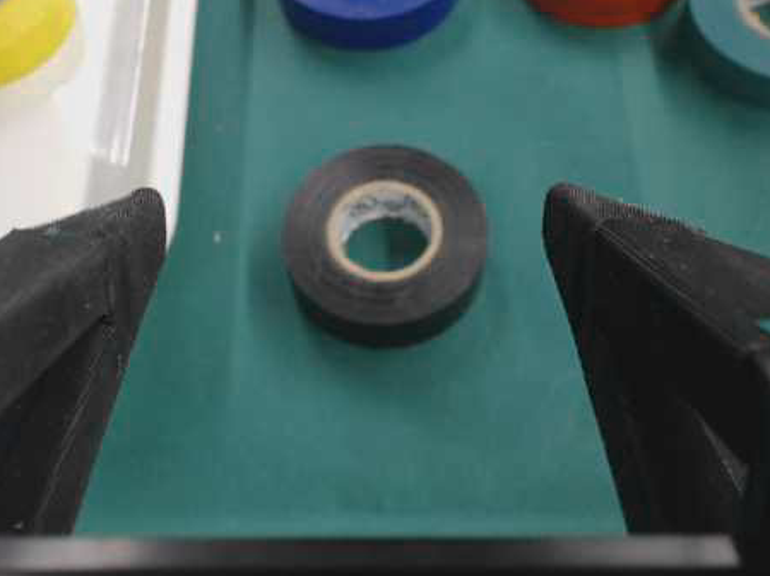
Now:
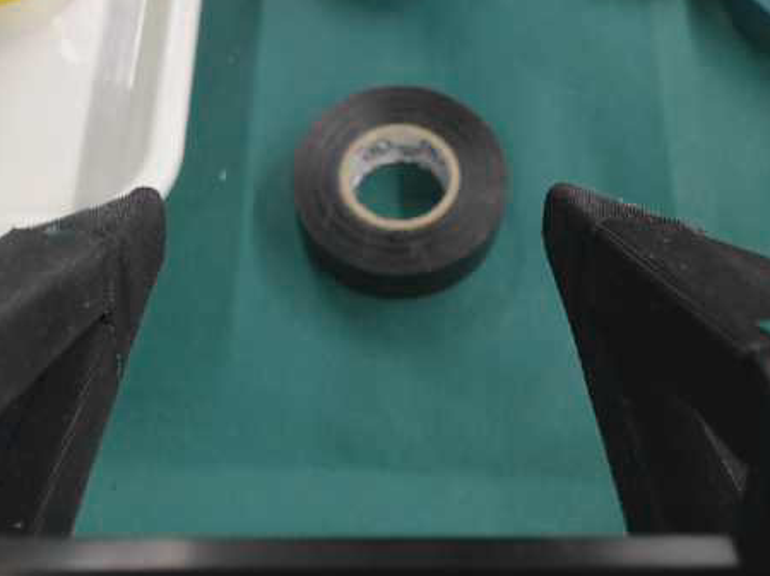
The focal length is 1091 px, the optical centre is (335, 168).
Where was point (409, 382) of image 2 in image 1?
[402, 427]
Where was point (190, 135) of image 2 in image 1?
[184, 201]
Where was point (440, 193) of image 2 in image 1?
[424, 245]
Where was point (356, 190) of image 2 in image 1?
[344, 246]
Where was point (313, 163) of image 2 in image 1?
[303, 221]
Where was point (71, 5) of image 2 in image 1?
[67, 83]
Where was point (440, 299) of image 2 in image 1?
[428, 347]
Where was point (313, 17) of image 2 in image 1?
[298, 84]
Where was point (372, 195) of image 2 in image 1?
[359, 250]
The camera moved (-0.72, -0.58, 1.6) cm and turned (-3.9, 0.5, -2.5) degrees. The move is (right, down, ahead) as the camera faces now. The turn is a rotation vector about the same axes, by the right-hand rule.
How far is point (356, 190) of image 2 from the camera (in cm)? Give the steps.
Same point in image 1: (344, 246)
Lens distortion: small
Without the rotation = (344, 246) rotated by (3.9, -0.5, 2.5) degrees = (333, 172)
Disparity in x = 333 − 356 = -23 px
Pixels from centre = 333 − 335 = -2 px
Depth = (focal length × move right − pixels from centre × move ahead) / disparity = (1091 × (-0.72) − (-2) × 1.6) / (-23) = (-785.52 − (-3.2)) / (-23) = -782.32 / (-23) = 34.0 cm
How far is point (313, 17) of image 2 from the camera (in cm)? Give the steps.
Same point in image 1: (298, 84)
Lens distortion: small
Without the rotation = (298, 84) rotated by (3.9, -0.5, 2.5) degrees = (294, 7)
Disparity in x = 294 − 313 = -19 px
Pixels from centre = 294 − 335 = -41 px
Depth = (focal length × move right − pixels from centre × move ahead) / disparity = (1091 × (-0.72) − (-41) × 1.6) / (-19) = (-785.52 − (-65.6)) / (-19) = -719.92 / (-19) = 37.9 cm
